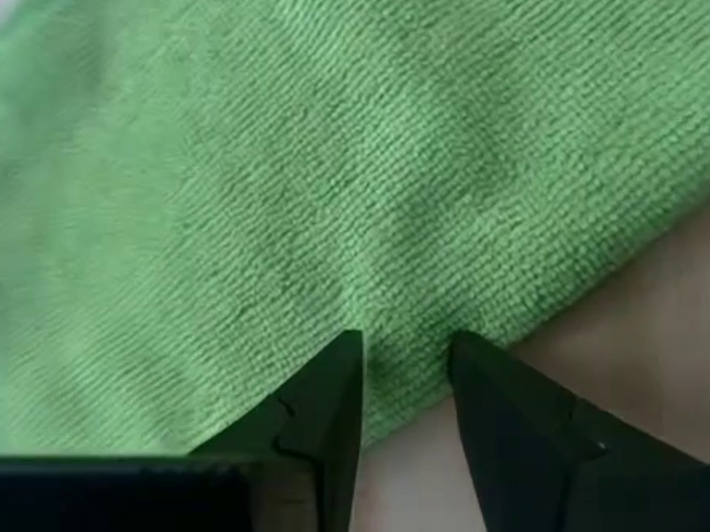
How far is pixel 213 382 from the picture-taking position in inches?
4.73

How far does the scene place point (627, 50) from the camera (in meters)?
0.092

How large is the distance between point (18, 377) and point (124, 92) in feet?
0.268

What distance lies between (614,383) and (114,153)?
0.417ft

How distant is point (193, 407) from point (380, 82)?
0.277 ft

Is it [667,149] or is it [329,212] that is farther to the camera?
[329,212]

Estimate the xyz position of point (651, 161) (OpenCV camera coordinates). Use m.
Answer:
(0.052, -0.018, 0.089)

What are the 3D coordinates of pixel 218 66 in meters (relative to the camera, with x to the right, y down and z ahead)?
(-0.032, -0.047, 0.122)

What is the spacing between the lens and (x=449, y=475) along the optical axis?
10.6 cm

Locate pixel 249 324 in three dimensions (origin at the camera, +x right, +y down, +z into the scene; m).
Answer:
(-0.024, 0.013, 0.117)

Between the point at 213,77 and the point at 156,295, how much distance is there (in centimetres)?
5.4

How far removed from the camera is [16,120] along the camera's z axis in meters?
0.142

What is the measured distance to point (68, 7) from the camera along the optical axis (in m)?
0.135

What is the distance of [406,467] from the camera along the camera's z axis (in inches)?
4.31

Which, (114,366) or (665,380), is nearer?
(665,380)

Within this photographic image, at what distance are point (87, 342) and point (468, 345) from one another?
98 millimetres

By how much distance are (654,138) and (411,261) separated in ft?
0.159

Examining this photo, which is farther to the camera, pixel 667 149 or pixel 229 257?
pixel 229 257

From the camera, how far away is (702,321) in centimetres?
8.9

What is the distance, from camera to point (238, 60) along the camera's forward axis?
12.0cm

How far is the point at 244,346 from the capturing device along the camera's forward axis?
118 millimetres
